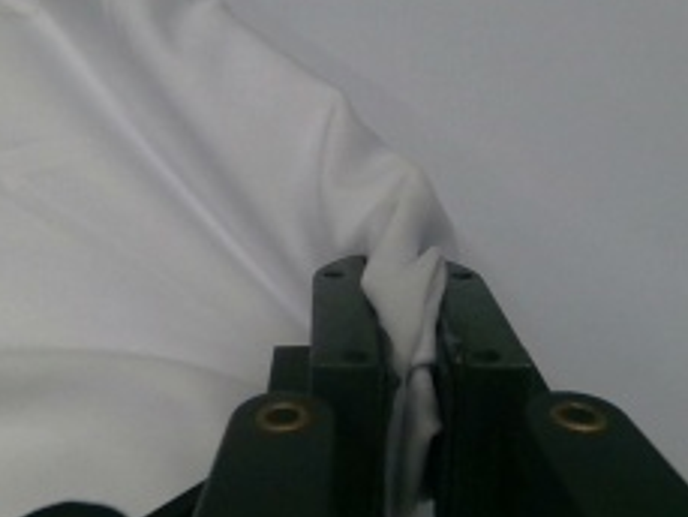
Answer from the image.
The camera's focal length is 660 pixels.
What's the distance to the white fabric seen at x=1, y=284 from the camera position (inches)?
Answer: 4.0 in
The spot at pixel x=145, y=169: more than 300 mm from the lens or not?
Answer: no
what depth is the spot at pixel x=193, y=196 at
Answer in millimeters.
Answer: 121 mm
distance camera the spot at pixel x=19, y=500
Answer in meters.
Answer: 0.085 m
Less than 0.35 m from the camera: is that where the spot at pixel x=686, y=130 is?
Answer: yes
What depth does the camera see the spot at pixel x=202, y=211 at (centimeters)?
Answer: 11.8 cm
